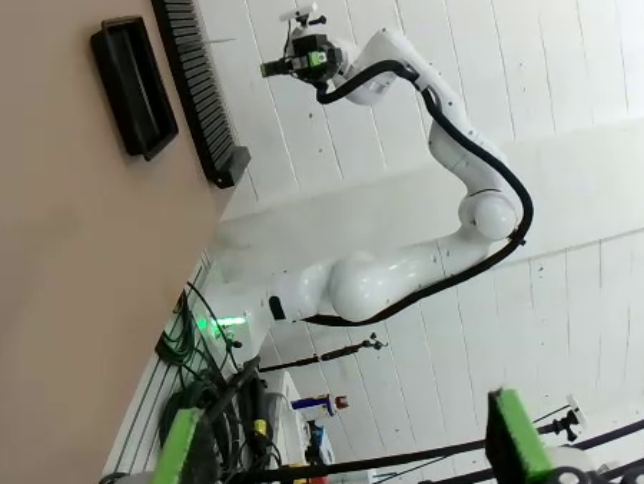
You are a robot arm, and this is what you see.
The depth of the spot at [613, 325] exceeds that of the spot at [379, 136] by 0.37m.
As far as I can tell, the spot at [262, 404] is 1.25m from the camera.
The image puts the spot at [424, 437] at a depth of 2.87m.
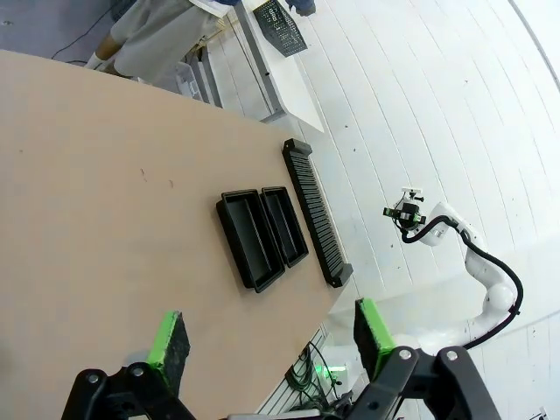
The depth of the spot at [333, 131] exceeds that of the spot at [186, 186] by 1.59m.
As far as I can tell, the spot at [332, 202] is 2.16m from the camera.
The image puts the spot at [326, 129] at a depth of 2.12m.
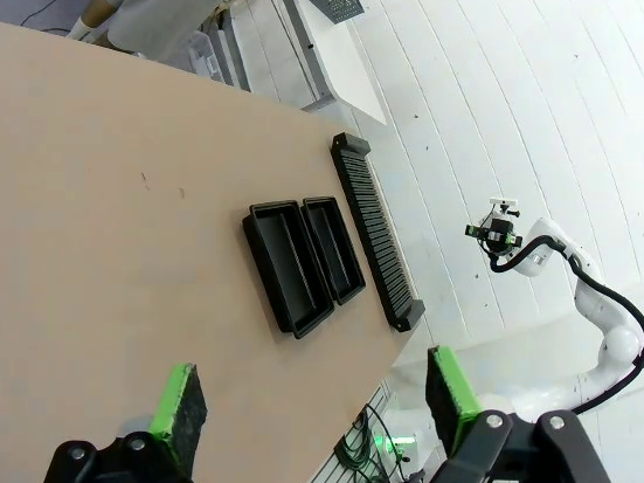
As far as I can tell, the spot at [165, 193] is 0.45m from the camera.
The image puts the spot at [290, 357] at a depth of 0.57m.
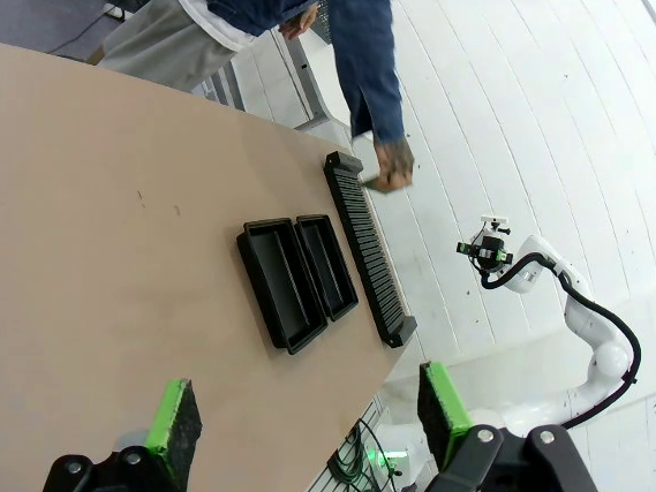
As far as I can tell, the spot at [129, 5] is 1.69m from the camera.
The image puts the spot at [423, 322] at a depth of 2.14m.
